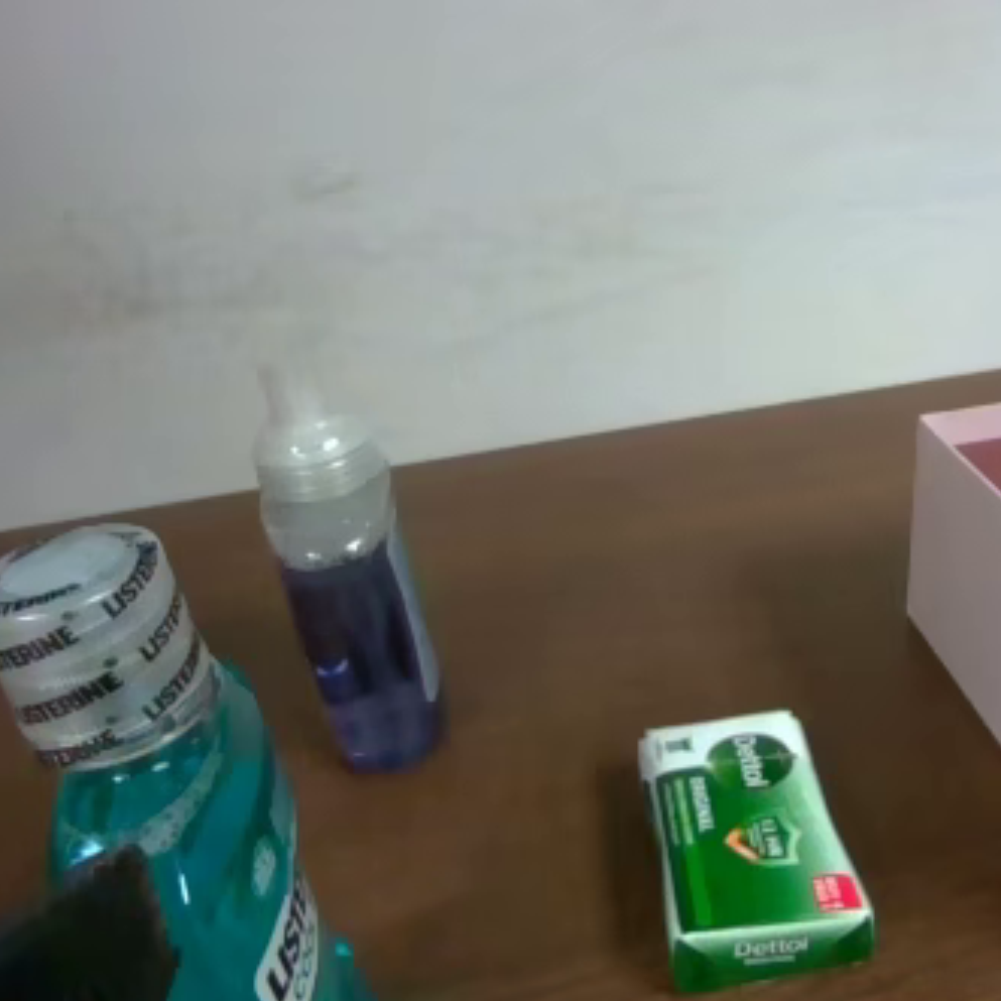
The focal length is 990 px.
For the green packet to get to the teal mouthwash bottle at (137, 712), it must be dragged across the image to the left.
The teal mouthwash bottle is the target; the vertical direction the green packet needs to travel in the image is up.
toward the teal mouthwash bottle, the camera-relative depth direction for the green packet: closer
